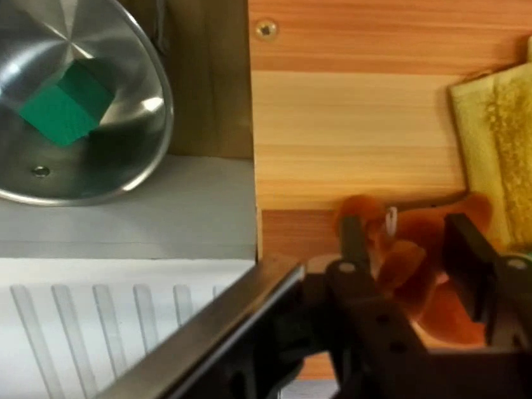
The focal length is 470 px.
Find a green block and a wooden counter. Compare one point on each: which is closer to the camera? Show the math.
Green block: pixel (64, 103), depth ≈ 23.2 cm
Wooden counter: pixel (360, 113), depth ≈ 17.9 cm
Compare the depths: 17.9 < 23.2
Answer: wooden counter
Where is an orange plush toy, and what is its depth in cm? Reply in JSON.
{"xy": [451, 317], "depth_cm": 16.5}
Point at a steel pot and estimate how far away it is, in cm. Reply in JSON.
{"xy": [167, 113], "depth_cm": 21.6}
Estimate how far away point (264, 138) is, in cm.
18.2
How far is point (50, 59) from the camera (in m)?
0.242
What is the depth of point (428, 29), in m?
0.164
